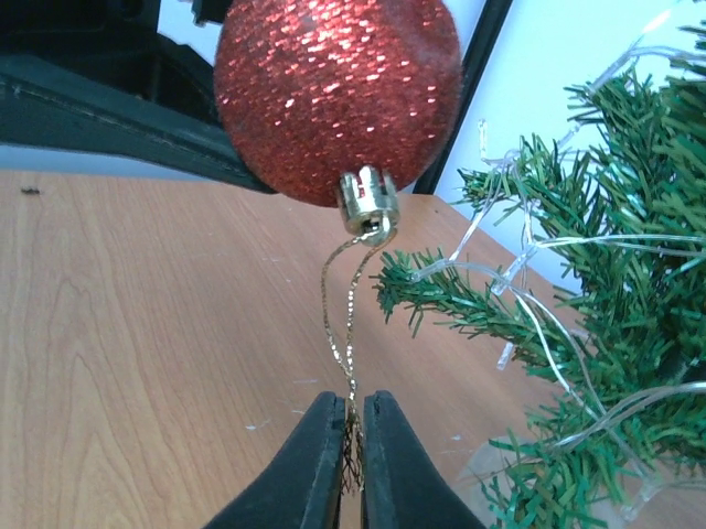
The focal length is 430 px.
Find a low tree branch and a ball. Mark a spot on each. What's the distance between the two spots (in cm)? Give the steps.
Low tree branch: at (462, 304), depth ≈ 19.9 cm
Ball: at (335, 95), depth ≈ 7.1 cm
Difference in the image plane ≈ 7.1 cm
Depth difference = 19.9 - 7.1 = 12.8 cm
Total distance = sqrt(difference in the image plane^2 + depth difference^2) = sqrt(7.1^2 + 12.8^2) = 14.6 cm
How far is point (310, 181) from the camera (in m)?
0.083
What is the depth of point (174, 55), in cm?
12.5
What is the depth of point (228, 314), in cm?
36.8
